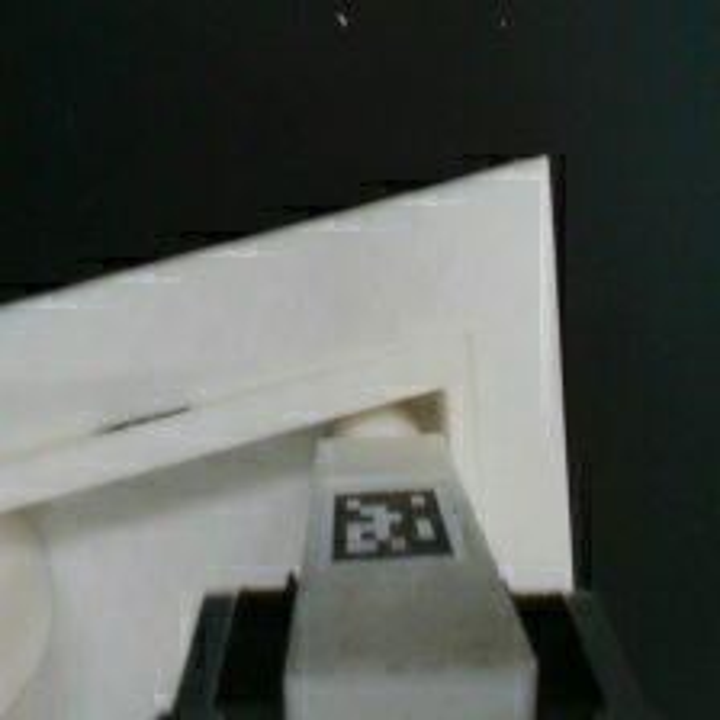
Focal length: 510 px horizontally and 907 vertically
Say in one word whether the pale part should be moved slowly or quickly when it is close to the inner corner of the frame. Slowly
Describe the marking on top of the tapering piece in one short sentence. It has a square, blocky black-and-white code printed on it.
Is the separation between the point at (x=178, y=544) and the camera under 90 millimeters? Nope.
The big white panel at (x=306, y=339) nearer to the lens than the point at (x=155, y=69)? Yep.
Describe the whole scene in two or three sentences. A white, angular object with a raised border lies on a very dark surface. A pale, tapering piece bearing a square black-and-white code reaches in from the bottom of the view toward the object's inner corner, with dark gripper parts on either side. A pale rounded shape is partly visible at the left edge.
